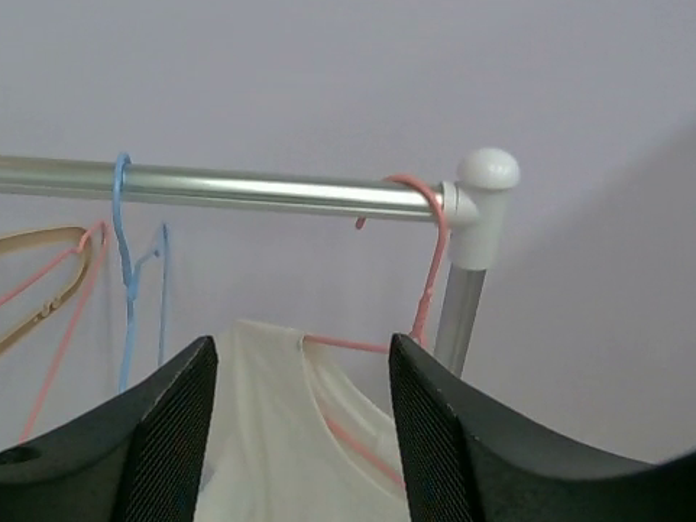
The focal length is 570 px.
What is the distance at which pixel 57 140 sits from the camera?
19.50 inches

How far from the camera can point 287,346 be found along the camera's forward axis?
43.0 cm

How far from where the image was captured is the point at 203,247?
564 mm

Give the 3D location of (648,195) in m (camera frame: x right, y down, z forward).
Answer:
(0.293, -0.063, 0.573)

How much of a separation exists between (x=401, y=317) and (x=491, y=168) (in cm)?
35.4

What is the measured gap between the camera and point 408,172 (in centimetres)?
53.8

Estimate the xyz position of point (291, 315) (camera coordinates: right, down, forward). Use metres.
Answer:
(-0.062, 0.060, 0.615)

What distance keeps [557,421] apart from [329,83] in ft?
1.699

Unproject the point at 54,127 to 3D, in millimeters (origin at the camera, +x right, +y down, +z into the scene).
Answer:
(-263, -119, 489)

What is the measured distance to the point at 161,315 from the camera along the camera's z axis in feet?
1.978

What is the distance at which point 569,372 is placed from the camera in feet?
2.264

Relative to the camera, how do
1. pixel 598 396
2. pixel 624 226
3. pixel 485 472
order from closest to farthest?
1. pixel 485 472
2. pixel 624 226
3. pixel 598 396

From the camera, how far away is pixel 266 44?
467 mm

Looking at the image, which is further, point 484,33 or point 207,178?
point 484,33

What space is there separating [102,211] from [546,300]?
18.65 inches

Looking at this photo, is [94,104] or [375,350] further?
[375,350]

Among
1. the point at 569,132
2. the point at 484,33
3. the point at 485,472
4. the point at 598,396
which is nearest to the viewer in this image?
the point at 485,472

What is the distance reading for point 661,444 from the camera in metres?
0.771

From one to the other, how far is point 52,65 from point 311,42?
0.219m

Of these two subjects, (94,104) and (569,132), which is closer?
(94,104)

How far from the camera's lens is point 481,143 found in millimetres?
530

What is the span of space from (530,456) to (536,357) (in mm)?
637

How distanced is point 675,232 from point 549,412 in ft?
0.875
